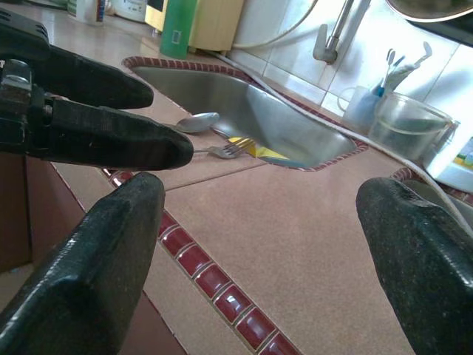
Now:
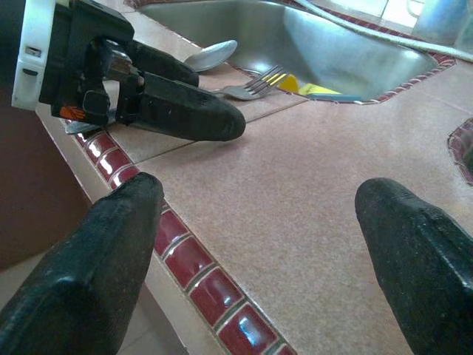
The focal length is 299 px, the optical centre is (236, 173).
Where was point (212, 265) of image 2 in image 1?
[210, 263]
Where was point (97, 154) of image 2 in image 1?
hidden
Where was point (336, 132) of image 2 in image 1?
[286, 188]
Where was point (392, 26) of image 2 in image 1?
[327, 114]
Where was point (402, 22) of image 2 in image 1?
[334, 112]
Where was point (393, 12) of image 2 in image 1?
[328, 104]
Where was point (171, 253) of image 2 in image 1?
[182, 254]
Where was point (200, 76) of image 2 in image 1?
[190, 136]
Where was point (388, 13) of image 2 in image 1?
[325, 103]
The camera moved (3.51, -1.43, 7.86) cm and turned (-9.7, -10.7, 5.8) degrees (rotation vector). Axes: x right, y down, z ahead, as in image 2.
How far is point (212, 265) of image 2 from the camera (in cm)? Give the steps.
In image 1: (210, 263)
Lens distortion: small
Without the rotation = (210, 263) rotated by (9.7, 10.7, -5.8) degrees = (272, 209)
Parallax in x = 272 − 212 = 60 px
Pixels from centre = 272 − 236 = 36 px
Depth = (focal length × move right − pixels from centre × move ahead) / parallax = (299 × 3.51 − 36 × 7.86) / 60 = (1049.49 − 282.96) / 60 = 766.53 / 60 = 12.8 cm
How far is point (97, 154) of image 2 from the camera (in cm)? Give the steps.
In image 1: hidden, so can't triangulate
Depth by eye ≈ 17.4 cm
